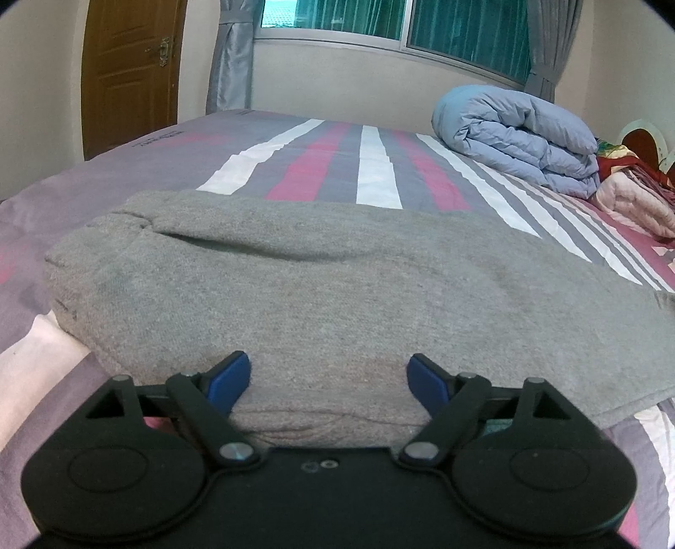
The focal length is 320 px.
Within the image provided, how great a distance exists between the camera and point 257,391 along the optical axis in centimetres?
12.5

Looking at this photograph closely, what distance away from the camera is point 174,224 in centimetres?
18.8

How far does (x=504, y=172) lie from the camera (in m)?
0.727

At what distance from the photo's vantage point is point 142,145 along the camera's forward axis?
50.6cm

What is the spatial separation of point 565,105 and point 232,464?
2.276m

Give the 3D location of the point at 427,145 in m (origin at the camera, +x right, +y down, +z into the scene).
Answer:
(0.290, -0.424, 0.844)

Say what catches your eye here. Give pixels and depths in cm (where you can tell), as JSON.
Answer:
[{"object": "wooden headboard", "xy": [645, 141]}, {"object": "bedsheet", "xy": [375, 168], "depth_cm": 48.2}, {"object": "sliding window", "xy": [422, 25]}, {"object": "panelled wooden door", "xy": [126, 71], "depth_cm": 126.2}, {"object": "folded light-blue duvet", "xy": [519, 131], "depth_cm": 71.8}]

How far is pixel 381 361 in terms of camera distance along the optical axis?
146 mm

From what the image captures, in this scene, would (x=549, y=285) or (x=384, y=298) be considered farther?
(x=549, y=285)

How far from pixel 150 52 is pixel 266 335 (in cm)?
202.9

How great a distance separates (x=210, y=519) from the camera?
0.040 meters

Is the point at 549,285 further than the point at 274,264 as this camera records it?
Yes

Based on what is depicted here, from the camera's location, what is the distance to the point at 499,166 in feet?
2.396

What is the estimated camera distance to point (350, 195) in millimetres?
368

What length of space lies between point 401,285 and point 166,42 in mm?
1979

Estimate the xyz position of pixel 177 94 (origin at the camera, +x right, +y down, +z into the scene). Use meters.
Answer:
(-0.892, -1.119, 1.416)

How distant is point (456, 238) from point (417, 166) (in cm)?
32.7
